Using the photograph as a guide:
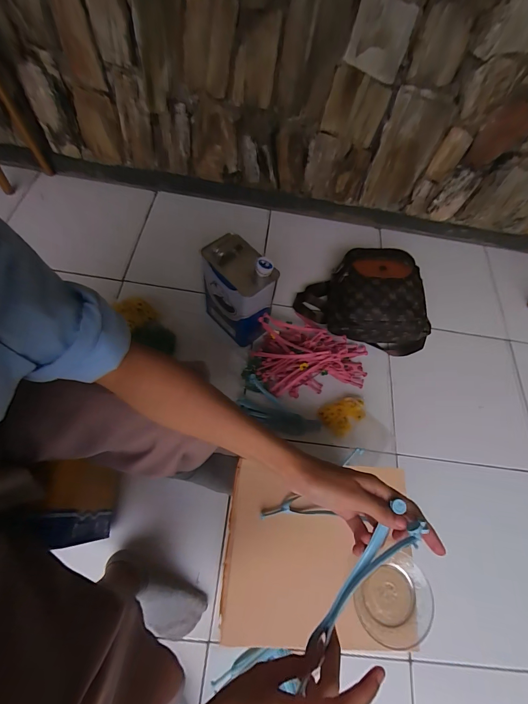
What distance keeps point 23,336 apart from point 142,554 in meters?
0.577

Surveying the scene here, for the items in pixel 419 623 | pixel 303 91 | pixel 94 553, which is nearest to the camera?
pixel 419 623

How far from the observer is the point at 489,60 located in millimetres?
726

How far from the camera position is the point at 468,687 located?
2.650 feet

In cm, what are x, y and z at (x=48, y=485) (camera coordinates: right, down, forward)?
(-30.8, 19.1, 46.4)

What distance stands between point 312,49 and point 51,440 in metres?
0.945

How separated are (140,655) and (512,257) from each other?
141.4cm

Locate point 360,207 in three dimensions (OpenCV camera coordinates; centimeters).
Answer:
(32.0, -47.8, 107.0)

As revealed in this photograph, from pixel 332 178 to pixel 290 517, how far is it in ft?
3.138

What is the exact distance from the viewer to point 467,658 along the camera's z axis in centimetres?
63.5

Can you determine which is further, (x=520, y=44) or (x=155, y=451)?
(x=520, y=44)

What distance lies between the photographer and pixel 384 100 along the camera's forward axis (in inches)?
31.76

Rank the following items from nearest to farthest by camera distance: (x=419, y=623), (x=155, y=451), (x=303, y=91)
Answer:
(x=155, y=451) < (x=419, y=623) < (x=303, y=91)

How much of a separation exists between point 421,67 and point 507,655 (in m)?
1.283

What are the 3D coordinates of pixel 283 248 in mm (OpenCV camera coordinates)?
(70, -372, 1160)

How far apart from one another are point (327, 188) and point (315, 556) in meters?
1.007

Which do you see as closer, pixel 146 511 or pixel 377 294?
pixel 146 511

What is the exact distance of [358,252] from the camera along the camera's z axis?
919mm

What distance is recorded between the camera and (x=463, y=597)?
0.700m

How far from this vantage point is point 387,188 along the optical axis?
39.71 inches

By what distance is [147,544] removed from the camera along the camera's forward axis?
25.58 inches

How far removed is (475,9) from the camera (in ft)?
2.143

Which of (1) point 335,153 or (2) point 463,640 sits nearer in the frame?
(2) point 463,640
